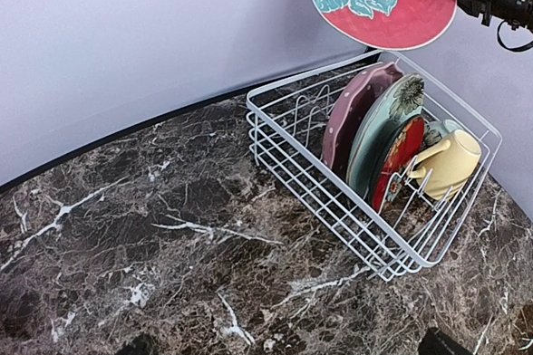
Counting everything to the gripper's right as seen by the camera, is the pale yellow mug one of the things counted?
Yes
Shifting the gripper to the camera's right: is that moving closer to the pale yellow mug?
Yes
